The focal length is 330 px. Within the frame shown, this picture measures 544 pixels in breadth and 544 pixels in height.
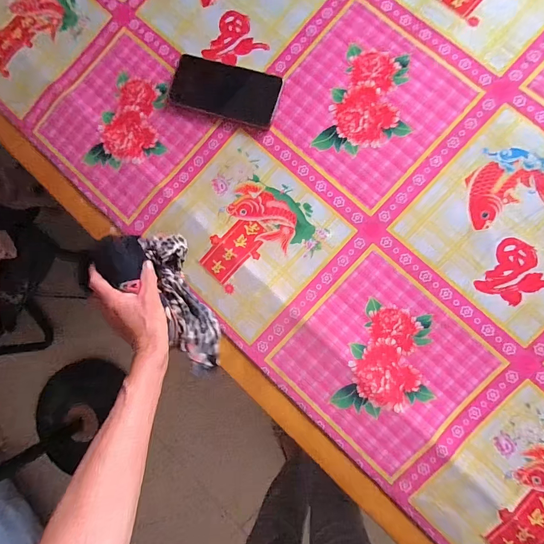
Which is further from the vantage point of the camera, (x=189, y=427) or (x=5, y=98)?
(x=189, y=427)

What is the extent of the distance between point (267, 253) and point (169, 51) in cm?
34.8

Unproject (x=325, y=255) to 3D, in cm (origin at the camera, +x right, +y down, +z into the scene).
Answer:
(7.6, -2.3, 46.5)

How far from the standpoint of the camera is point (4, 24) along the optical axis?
54.5 cm

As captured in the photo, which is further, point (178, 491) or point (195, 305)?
point (178, 491)

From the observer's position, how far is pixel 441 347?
43.8cm

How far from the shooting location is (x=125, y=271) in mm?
445

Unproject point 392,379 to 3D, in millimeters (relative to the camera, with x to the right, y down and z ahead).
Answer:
(162, 145, 440)

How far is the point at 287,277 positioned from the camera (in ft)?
1.53

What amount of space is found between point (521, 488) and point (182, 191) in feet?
1.98

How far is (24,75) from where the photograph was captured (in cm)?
53.6

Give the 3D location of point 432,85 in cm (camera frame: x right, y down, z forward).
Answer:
(22.2, -25.8, 45.1)

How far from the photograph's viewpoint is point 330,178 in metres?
0.47

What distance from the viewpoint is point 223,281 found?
1.549ft

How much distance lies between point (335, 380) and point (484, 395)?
0.19 meters

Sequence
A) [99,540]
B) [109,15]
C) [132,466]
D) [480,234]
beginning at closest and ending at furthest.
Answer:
[99,540], [132,466], [480,234], [109,15]

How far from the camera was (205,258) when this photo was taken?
0.48m

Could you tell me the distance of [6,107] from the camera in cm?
53.5

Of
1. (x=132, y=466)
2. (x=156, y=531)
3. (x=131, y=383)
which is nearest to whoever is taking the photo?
(x=132, y=466)

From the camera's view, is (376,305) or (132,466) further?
(376,305)

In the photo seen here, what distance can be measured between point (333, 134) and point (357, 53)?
0.12m

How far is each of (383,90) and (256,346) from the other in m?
0.40

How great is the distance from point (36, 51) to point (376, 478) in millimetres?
835
